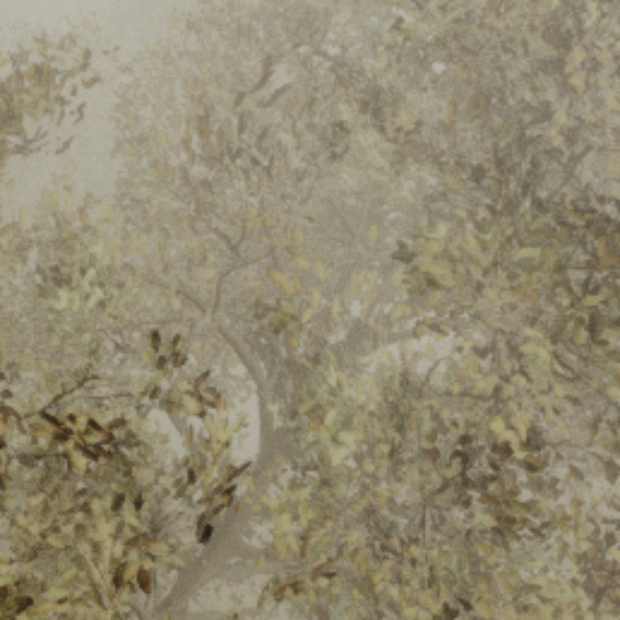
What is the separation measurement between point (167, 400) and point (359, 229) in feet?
17.1

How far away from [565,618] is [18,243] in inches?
209

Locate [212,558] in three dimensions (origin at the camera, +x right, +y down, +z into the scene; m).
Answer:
(-1.22, 2.90, 9.18)

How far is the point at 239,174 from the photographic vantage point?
672cm

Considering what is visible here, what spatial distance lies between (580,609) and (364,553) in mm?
1633

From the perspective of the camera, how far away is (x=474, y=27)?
19.5 feet

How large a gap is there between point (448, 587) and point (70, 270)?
4.39 metres

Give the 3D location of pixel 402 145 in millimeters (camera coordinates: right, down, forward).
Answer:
(680, -1344, 6395)

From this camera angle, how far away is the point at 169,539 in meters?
8.68

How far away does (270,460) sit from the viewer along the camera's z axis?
8.98 m

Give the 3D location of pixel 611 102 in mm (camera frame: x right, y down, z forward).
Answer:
(1812, -1322, 5215)

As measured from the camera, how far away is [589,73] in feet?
18.5

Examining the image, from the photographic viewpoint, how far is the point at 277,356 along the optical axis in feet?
29.2

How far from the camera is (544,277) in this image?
16.0ft

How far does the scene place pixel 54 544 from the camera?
14.1ft

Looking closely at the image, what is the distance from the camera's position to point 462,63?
5.60 metres
